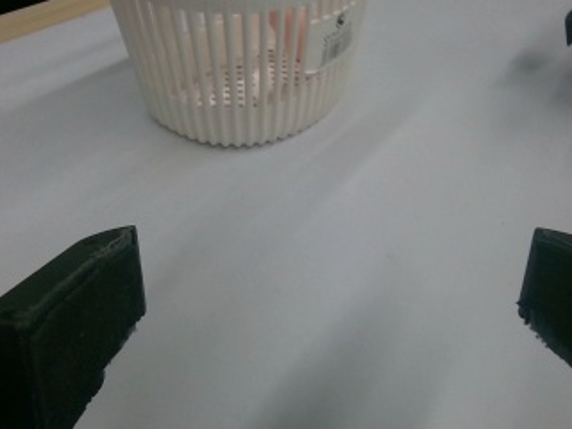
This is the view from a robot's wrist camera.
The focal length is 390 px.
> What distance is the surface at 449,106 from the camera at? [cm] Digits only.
28.5
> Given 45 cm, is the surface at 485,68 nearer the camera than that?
Yes
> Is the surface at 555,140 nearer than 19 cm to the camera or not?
No
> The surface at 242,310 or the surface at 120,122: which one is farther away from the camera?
surface at 120,122
